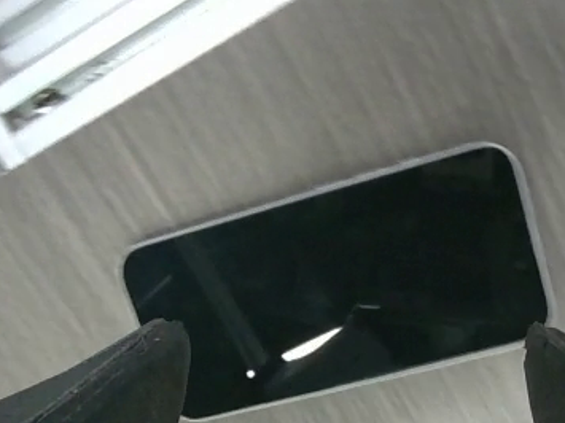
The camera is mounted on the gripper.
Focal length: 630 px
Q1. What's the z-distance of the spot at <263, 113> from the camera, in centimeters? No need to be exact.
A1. 22 cm

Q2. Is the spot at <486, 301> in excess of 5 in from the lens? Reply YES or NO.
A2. YES

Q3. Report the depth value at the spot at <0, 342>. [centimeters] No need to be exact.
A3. 26 cm

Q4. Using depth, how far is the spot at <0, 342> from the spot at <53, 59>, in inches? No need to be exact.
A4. 4 in

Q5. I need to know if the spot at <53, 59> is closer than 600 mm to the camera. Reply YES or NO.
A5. YES

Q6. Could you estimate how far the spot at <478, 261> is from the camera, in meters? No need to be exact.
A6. 0.20 m

